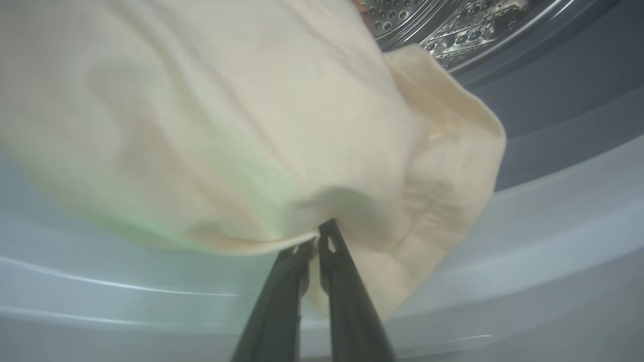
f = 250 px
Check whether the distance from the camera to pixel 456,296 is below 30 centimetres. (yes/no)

yes

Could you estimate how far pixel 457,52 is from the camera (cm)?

~30.8 centimetres

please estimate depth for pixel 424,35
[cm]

~36.4 centimetres

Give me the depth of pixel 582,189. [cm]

~11.3 centimetres

